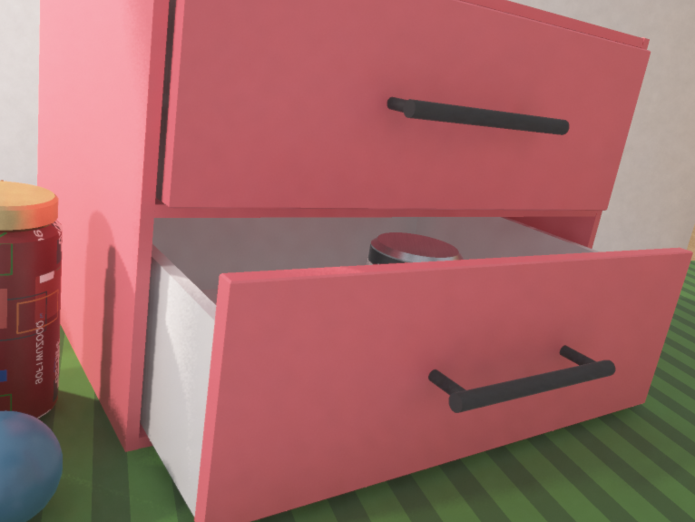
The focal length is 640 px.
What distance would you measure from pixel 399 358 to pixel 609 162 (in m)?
0.305

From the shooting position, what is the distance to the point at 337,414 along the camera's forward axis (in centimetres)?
34.8

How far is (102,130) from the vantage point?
1.331ft

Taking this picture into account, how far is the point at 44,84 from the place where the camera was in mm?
557

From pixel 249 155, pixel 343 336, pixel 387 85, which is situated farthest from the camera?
pixel 387 85

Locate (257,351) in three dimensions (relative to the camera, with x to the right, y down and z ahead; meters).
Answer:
(-0.043, 0.043, 0.304)

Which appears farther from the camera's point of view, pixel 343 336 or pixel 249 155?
pixel 249 155

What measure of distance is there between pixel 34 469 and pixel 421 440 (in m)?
0.214

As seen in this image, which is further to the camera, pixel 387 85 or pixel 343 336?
pixel 387 85

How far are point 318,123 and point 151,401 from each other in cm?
19.5

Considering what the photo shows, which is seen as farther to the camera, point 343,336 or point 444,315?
point 444,315

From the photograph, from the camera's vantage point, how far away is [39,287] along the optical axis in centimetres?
37.6

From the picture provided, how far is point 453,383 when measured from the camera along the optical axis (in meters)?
0.367

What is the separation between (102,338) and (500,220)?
407 mm

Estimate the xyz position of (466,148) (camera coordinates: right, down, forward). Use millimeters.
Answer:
(84, -79, 452)

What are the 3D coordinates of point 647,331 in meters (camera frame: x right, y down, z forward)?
(0.239, 0.056, 0.511)

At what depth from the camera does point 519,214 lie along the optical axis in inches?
20.68

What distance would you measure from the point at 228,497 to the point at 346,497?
8.7 cm

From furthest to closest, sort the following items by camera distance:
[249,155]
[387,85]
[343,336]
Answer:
[387,85] > [249,155] > [343,336]

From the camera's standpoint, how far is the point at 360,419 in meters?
0.360

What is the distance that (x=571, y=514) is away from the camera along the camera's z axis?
40.2 cm

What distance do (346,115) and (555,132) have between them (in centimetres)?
15.7

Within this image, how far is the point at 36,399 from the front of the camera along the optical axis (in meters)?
0.397
